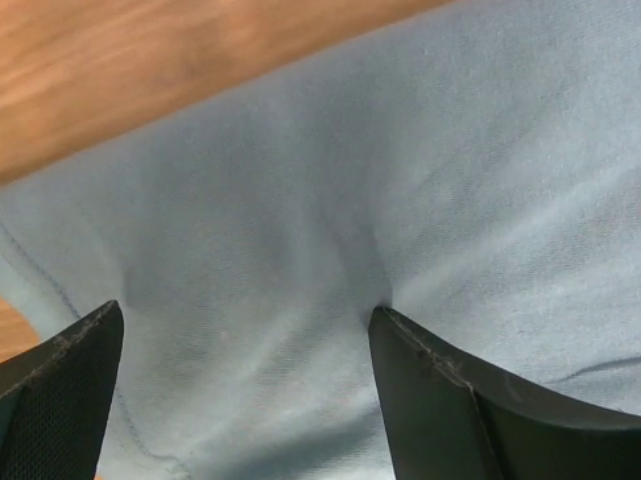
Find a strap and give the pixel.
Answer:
Not visible
gripper axis vs the cloth at (274, 300): inside 20 mm? Write 1 for yes and 0 for no.
Answer:
1
